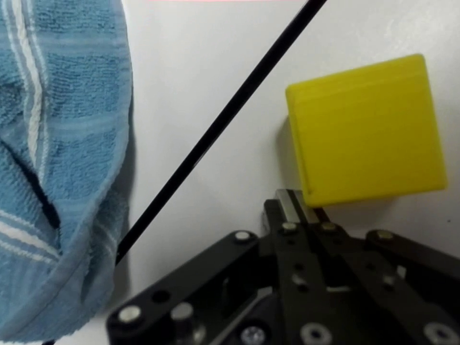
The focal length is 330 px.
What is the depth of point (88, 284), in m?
0.153
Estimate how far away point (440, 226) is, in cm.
15.9
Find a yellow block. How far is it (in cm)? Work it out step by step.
Position in the image: (369, 134)
Endpoints: (353, 69), (377, 198)
Apparent span = √((377 − 353)² + (198 − 69)²) = 131 px
Real span ≈ 4.9 cm
Distance from the camera = focal length × real span ÷ apparent span = 330 × 4.9 ÷ 131 = 12.3 cm
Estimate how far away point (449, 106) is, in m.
0.157
